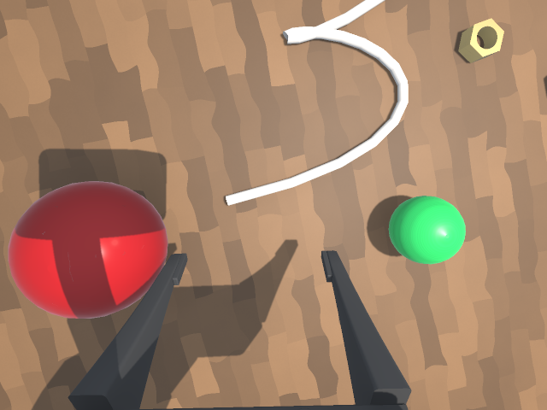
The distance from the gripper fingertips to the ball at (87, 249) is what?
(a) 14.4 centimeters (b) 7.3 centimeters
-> b
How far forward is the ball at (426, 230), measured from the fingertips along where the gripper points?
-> 0.9 centimeters
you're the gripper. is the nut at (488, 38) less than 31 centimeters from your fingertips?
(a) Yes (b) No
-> a
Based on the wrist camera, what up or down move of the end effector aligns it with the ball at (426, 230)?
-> up 0.9 centimeters
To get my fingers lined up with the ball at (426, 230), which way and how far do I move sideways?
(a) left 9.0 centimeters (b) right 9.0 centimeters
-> b
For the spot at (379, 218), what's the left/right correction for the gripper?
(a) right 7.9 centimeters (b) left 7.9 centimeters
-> a
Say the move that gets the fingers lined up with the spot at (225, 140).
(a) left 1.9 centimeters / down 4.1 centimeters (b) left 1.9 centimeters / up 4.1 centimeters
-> b
